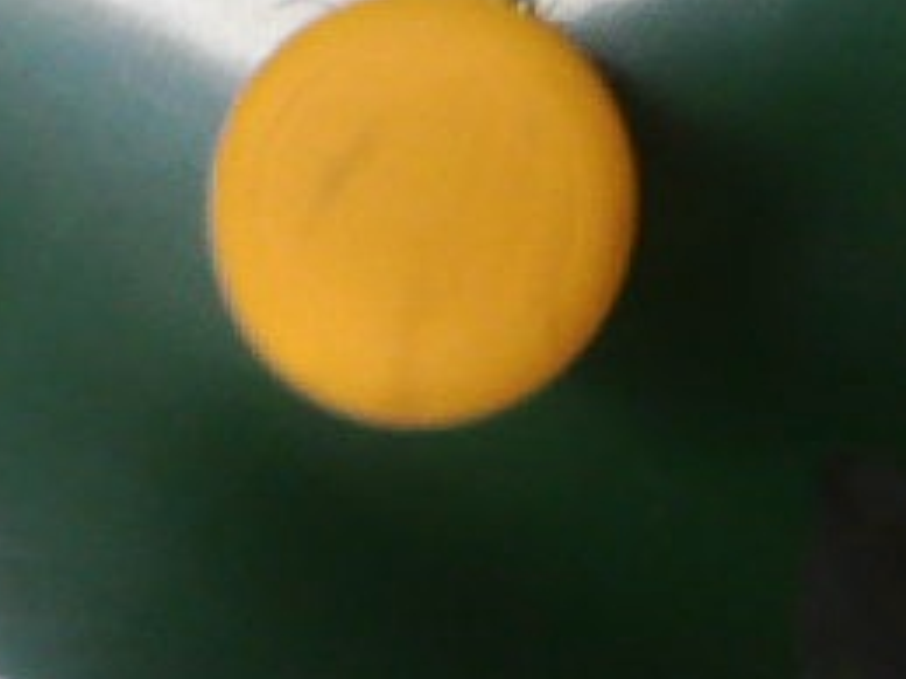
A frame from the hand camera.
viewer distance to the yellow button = 5 in
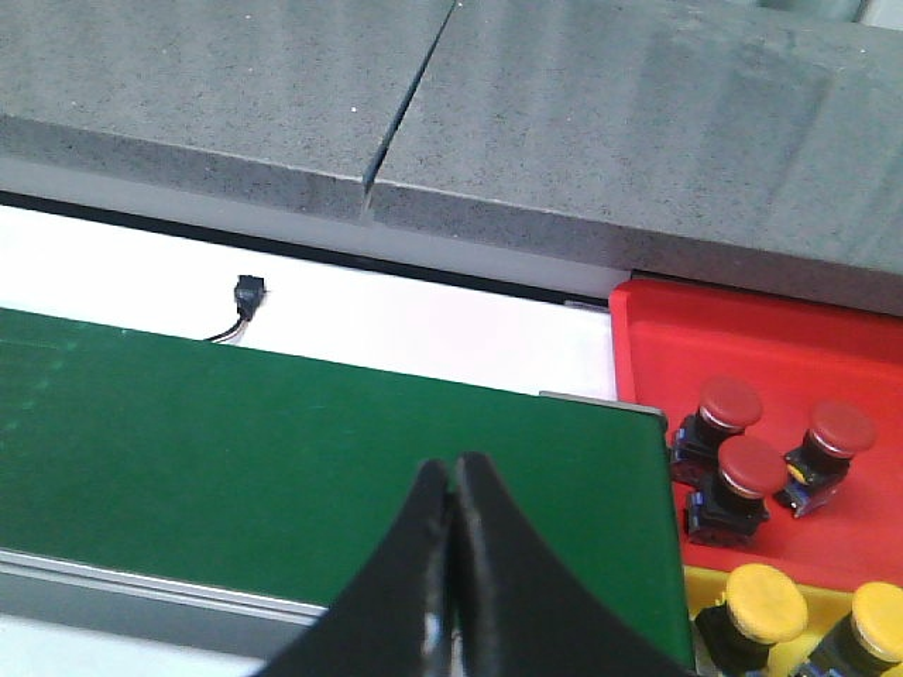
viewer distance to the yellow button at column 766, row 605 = 13 in
